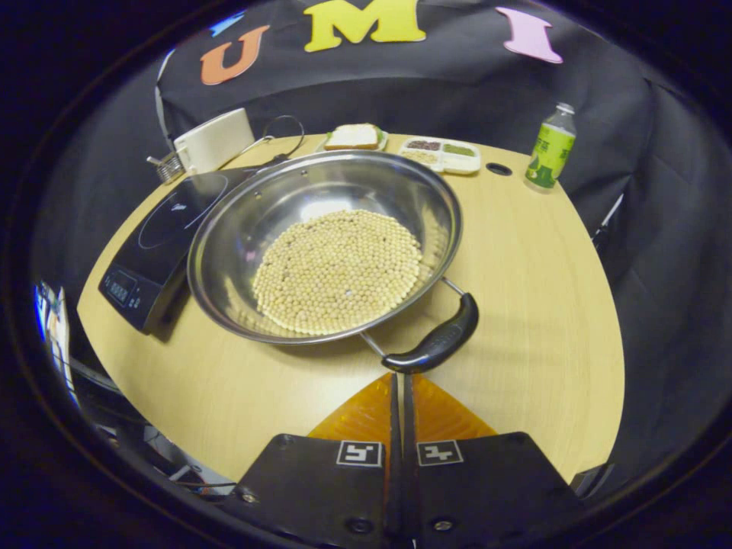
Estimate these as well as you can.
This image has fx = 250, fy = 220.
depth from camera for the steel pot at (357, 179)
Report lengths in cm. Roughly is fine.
That's 31 centimetres.
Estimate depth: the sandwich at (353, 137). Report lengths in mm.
Roughly 456 millimetres.
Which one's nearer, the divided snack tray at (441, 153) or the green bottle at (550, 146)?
The green bottle sits closer.
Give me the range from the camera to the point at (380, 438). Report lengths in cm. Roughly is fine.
Looks like 8 centimetres.
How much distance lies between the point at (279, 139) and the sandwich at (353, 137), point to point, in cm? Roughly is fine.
Estimated: 32 centimetres.
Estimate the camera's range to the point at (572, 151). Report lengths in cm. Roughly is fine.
Somewhere near 45 centimetres.
